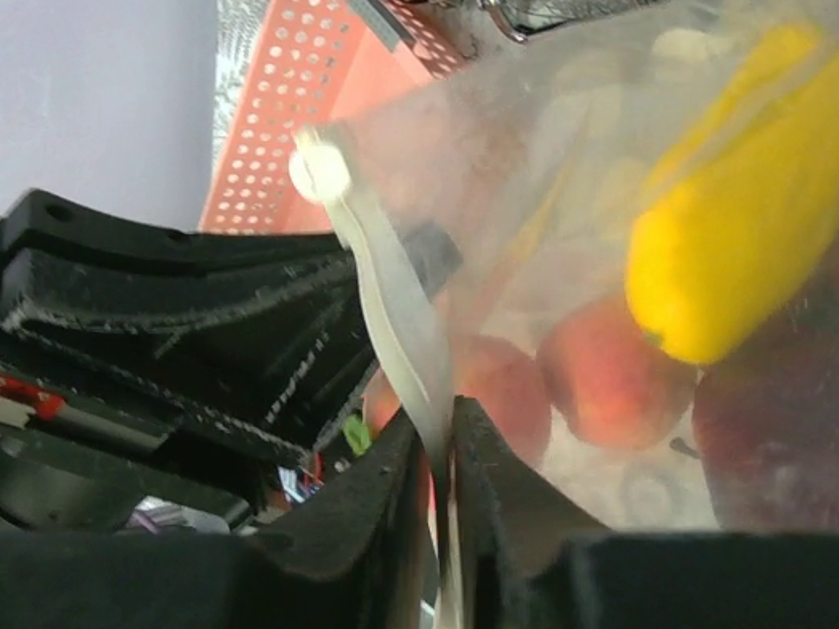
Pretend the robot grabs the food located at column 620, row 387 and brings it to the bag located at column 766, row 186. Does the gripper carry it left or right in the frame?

Right

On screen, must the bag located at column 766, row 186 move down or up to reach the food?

Down

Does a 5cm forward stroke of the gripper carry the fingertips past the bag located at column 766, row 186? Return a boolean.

False

